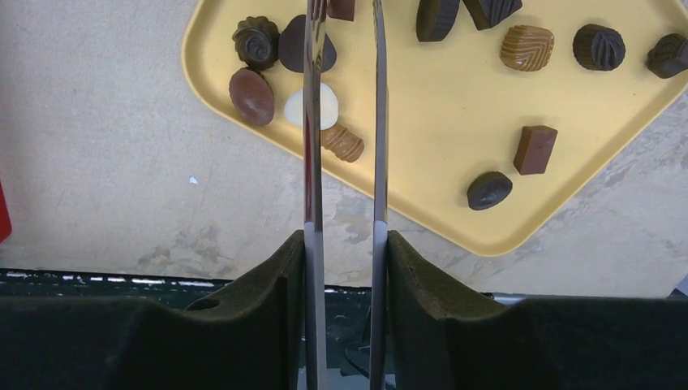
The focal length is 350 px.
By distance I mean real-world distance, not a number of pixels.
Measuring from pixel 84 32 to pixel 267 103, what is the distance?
0.362ft

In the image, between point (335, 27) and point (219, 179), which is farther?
point (219, 179)

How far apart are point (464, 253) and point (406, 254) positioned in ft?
0.793

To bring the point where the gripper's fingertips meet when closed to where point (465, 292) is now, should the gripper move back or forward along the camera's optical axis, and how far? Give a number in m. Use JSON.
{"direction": "back", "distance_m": 0.067}

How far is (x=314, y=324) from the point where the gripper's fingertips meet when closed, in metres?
0.040

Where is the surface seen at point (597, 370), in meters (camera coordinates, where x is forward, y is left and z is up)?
(0.030, -0.021, -0.015)

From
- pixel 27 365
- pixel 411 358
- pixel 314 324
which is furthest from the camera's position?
pixel 314 324

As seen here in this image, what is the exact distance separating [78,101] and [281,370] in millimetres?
233

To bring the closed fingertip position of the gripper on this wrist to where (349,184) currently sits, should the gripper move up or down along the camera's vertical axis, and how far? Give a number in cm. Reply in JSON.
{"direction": "up", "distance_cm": 2.8}

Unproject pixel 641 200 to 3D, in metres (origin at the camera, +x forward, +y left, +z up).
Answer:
(0.328, -0.274, 0.001)

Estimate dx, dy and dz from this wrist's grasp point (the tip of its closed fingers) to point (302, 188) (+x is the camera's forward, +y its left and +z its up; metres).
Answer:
(0.124, 0.036, 0.025)

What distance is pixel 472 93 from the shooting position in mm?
249

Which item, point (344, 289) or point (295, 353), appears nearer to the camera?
point (295, 353)

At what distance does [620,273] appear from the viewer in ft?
1.245

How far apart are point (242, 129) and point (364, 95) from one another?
8.8 cm

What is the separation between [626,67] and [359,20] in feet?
0.656

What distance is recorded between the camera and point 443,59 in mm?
235

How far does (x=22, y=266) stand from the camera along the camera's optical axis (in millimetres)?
277

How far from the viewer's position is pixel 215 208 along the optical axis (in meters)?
0.273

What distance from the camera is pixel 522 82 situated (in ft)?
0.820

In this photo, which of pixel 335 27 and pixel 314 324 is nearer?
pixel 314 324

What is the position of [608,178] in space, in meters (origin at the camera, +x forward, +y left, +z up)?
(0.310, -0.229, 0.020)

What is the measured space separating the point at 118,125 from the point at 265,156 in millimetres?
97

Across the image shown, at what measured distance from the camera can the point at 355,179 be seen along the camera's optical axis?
26.9 cm

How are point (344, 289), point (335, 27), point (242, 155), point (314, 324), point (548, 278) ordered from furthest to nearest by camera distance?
point (548, 278)
point (344, 289)
point (242, 155)
point (335, 27)
point (314, 324)

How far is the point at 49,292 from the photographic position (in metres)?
0.289

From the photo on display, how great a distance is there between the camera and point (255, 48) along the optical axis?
201 millimetres
